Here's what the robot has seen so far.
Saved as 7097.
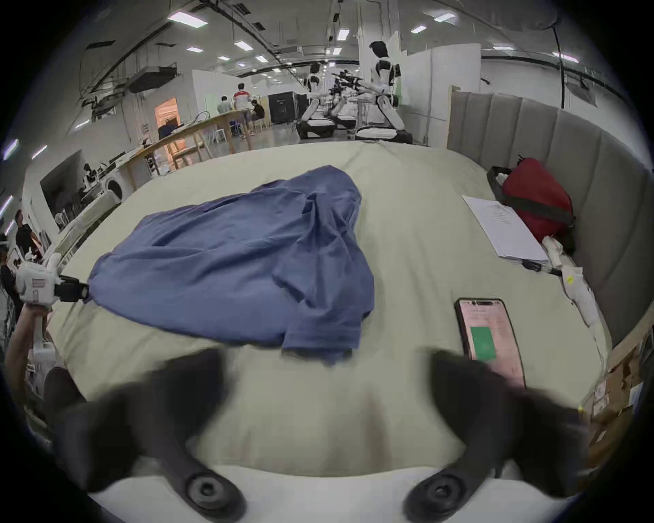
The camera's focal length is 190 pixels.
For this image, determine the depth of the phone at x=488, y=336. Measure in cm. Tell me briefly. Roughly 15.0 cm.
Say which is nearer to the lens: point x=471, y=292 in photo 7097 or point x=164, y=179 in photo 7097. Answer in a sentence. Point x=471, y=292 in photo 7097 is nearer.
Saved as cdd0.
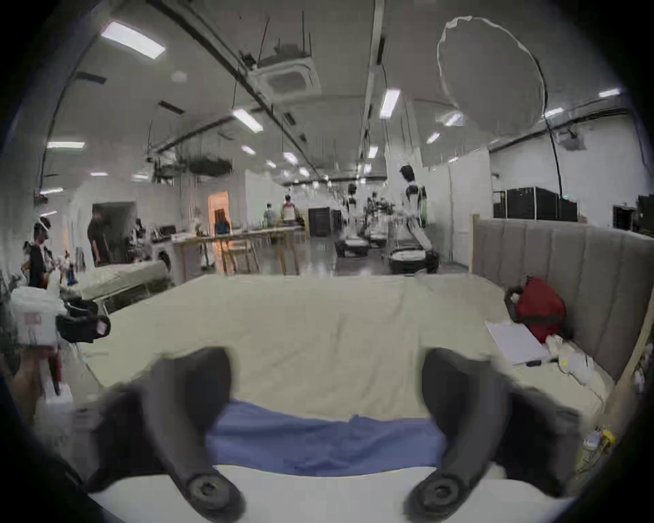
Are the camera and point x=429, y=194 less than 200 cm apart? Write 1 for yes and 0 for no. 0
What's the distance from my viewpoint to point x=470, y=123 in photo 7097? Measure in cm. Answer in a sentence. It's roughly 52.9 cm from the lens.
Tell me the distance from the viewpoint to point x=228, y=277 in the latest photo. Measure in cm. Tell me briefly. Close to 130.3 cm.
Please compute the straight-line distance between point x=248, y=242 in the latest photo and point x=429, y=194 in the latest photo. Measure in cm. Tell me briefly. 366.8 cm
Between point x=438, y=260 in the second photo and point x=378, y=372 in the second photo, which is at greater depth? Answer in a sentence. Point x=438, y=260 in the second photo is the more distant one.
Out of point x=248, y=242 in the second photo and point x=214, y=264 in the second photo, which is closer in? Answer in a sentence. It's point x=248, y=242 in the second photo.
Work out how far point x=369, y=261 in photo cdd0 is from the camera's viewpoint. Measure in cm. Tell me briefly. Depth: 354.6 cm.
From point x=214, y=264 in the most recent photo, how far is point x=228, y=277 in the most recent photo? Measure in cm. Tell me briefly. Approximately 340.5 cm.
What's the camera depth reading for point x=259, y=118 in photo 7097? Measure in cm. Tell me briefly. Around 516.0 cm.
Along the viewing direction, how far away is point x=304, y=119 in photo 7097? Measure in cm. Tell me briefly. 290.8 cm.
